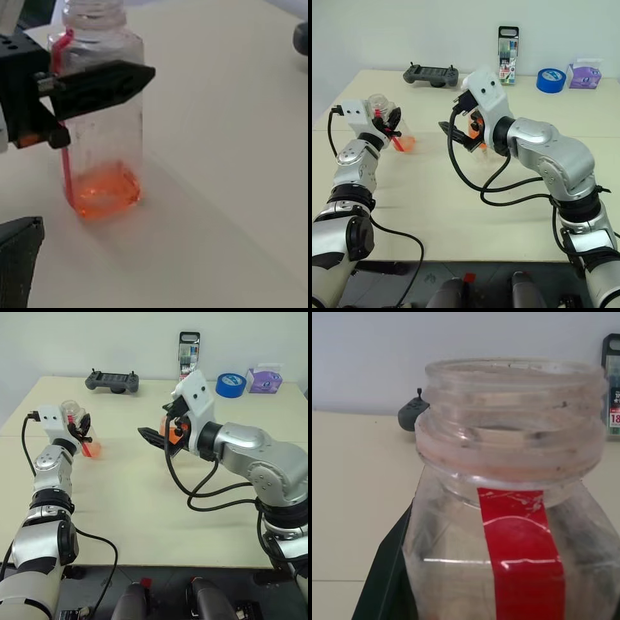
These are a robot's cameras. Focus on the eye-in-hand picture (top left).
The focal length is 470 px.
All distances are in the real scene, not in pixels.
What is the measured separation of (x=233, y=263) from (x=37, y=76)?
0.189m

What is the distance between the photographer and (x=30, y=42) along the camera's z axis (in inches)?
11.63

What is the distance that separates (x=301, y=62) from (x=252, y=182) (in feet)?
0.864

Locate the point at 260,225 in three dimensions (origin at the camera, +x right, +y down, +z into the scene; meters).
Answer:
(0.086, 0.058, 0.377)

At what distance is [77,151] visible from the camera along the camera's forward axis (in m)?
0.333

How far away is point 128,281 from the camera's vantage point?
12.84 inches

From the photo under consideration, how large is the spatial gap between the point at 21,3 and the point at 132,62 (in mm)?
75

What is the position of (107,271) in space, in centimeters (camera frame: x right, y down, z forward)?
(-3.3, 8.4, 33.2)

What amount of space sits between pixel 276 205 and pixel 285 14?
0.441 metres

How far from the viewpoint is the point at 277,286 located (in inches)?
12.97

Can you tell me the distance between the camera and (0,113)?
284 mm

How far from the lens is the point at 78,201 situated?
1.189 feet

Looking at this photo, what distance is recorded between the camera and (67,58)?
0.294 m

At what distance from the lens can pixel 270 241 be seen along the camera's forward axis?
1.194 ft

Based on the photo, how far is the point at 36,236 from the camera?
9.8 cm

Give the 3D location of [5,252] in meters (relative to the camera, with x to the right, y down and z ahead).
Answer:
(-0.025, 0.017, 0.080)
